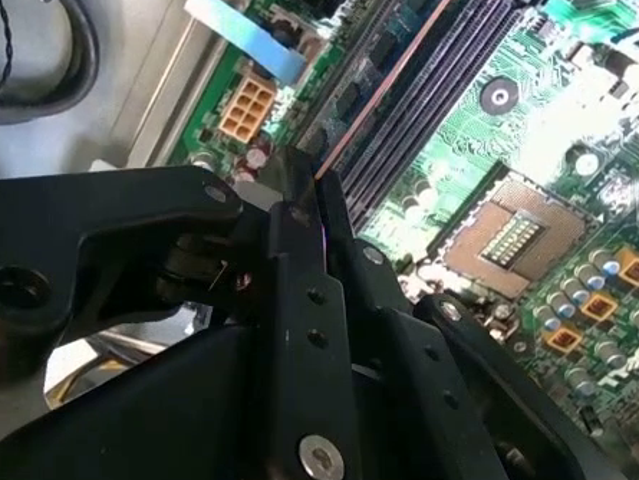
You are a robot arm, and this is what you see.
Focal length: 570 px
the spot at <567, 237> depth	20.6 centimetres.
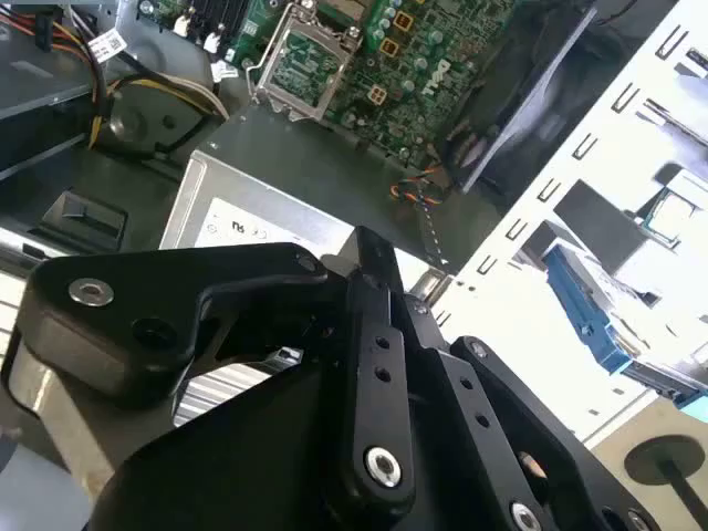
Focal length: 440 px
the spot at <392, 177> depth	32.5 centimetres.
